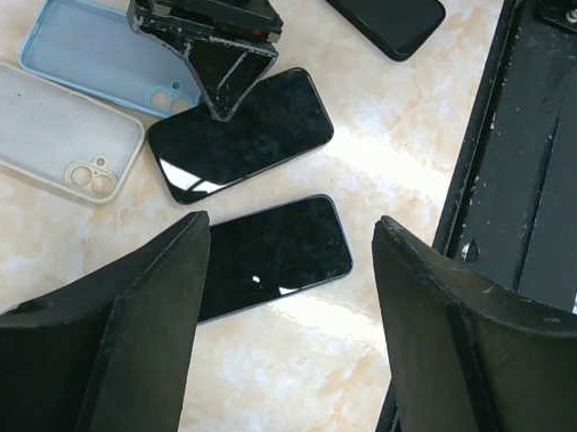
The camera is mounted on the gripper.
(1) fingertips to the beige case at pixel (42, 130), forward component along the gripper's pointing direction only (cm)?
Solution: ~17.2 cm
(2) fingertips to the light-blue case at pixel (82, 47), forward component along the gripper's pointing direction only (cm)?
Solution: ~23.8 cm
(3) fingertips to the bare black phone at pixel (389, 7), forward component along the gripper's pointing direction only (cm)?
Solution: ~30.7 cm
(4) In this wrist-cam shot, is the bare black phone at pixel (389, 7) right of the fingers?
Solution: Yes
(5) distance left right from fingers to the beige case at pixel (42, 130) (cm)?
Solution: Left: 19.9 cm
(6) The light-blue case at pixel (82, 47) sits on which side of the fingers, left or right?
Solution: Left
